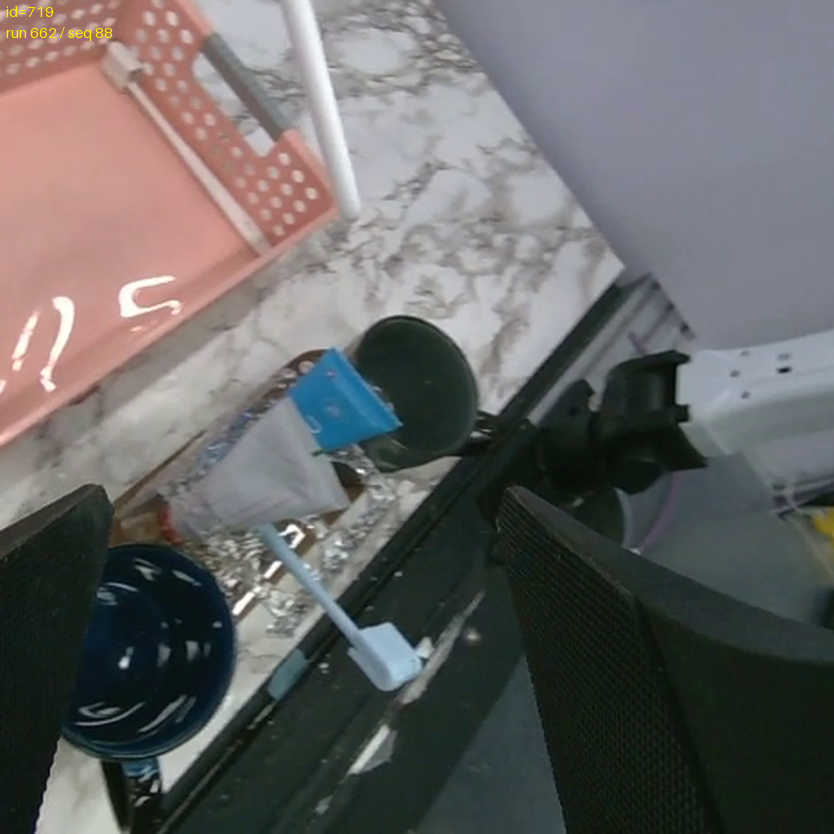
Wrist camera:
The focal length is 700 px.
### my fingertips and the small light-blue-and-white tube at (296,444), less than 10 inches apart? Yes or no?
Yes

